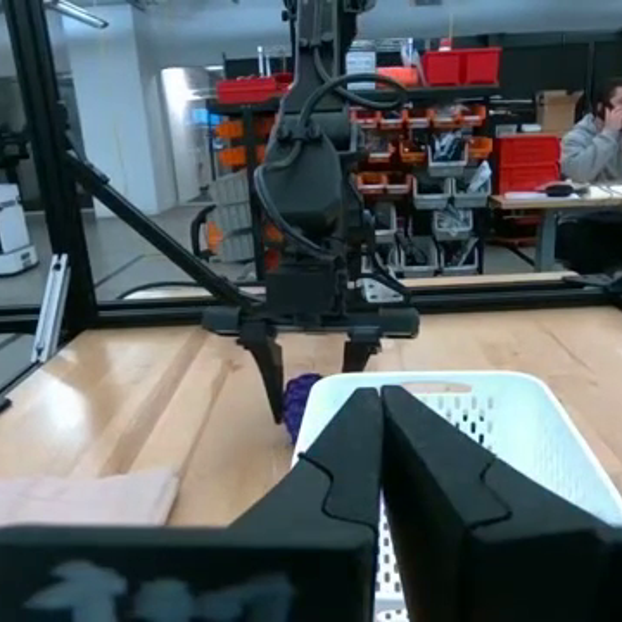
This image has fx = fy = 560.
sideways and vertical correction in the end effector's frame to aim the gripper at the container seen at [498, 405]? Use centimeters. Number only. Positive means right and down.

[10.2, 12.5]

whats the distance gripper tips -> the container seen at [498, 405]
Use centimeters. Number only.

27.2

